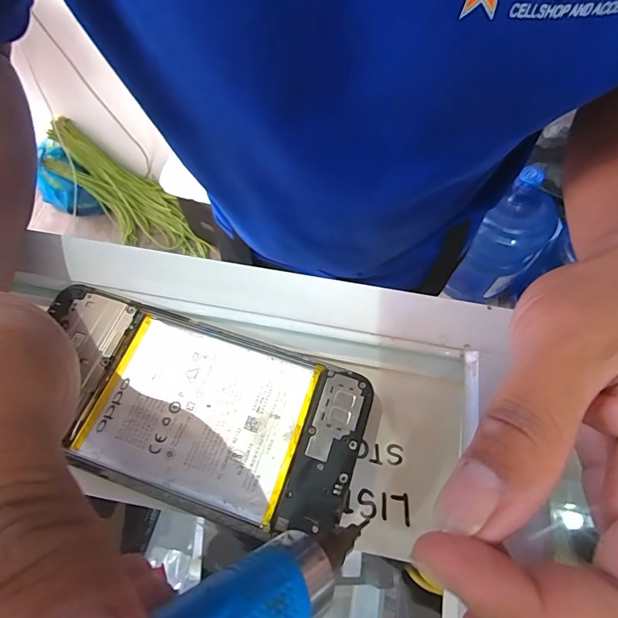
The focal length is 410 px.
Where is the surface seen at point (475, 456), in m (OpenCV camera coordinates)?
(0.045, 0.040, 0.111)

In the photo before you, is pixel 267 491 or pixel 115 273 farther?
pixel 115 273

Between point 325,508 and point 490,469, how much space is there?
0.069 meters

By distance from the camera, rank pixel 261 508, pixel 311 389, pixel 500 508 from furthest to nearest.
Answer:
pixel 311 389 > pixel 261 508 > pixel 500 508

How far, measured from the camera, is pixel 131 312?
0.619ft

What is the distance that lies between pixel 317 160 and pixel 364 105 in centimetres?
4.6

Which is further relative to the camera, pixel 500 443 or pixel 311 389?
pixel 311 389

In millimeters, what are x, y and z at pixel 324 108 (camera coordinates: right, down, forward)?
(7, -99, 202)

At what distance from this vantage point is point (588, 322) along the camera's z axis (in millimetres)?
114

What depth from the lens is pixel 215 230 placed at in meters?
1.325

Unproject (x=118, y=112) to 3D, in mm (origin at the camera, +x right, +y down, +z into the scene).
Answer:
(-576, -594, 1234)

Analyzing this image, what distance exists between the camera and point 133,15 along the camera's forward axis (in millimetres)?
188

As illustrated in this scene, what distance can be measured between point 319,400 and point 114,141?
1502 millimetres

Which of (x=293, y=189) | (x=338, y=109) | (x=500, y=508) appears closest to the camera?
(x=500, y=508)

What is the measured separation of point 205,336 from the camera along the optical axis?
7.11 inches

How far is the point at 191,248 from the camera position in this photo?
4.738 ft

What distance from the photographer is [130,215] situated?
59.94 inches

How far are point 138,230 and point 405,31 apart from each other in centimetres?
153.9

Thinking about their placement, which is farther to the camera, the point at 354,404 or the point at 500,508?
the point at 354,404

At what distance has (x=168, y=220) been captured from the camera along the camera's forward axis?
148.6 centimetres

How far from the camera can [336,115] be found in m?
0.206

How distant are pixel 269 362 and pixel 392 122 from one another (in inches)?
5.33

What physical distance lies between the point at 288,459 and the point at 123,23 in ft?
0.699
